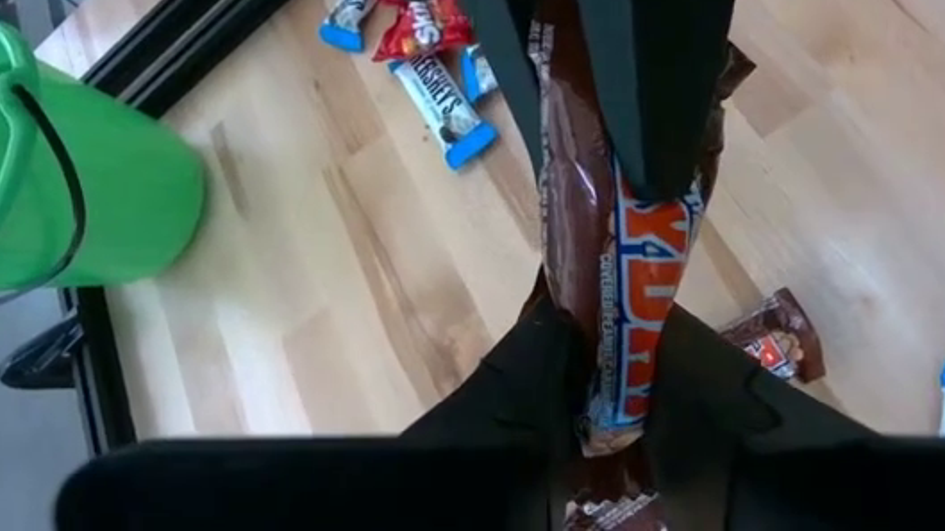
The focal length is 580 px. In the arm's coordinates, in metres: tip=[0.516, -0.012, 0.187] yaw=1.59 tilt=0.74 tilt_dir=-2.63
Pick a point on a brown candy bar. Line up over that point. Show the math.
Brown candy bar: pixel (774, 333)
Spot straight below the gripper: (732, 357)
Error right in the image ≈ 0.020 m
Error up in the image ≈ 0.010 m
Image right, in the arm's axes = (cos(yaw), sin(yaw)) = (cos(1.59), sin(1.59)) = (-0.019, 1.000)
Image up, in the arm's axes = (-sin(yaw), cos(yaw)) = (-1.000, -0.019)
Move = error right × image right + error up × image up = 0.020 × (-0.019, 1.000) + 0.010 × (-1.000, -0.019) = (-0.010, 0.020) m
Goal = tip + move = (0.516, -0.012) + (-0.010, 0.020) = (0.506, 0.008) m
Distance to move = √((-0.010)² + 0.020²) = 0.022 m
Lined up before the move (within 0.02 m)? 0.022 ≥ 0.02, so no
